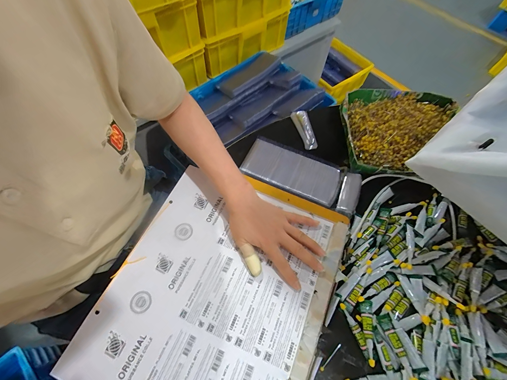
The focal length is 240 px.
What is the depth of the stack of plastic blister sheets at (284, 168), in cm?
45.8
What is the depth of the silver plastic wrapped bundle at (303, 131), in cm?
52.4
